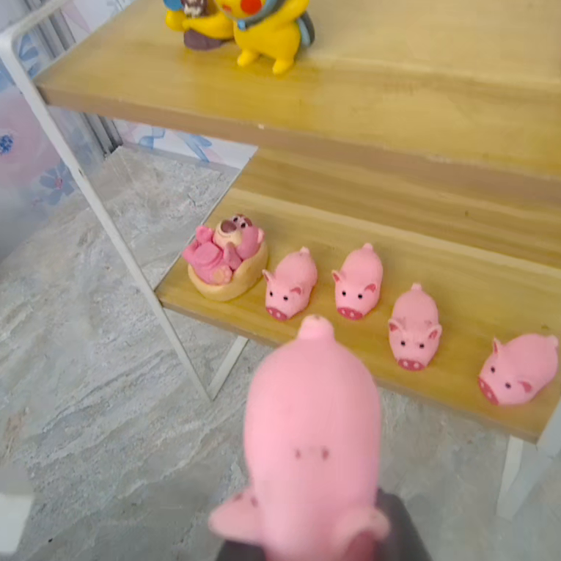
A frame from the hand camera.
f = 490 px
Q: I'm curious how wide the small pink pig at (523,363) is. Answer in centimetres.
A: It's about 4.2 centimetres across.
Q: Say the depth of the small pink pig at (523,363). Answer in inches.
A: The small pink pig at (523,363) sits about 11.0 inches away.
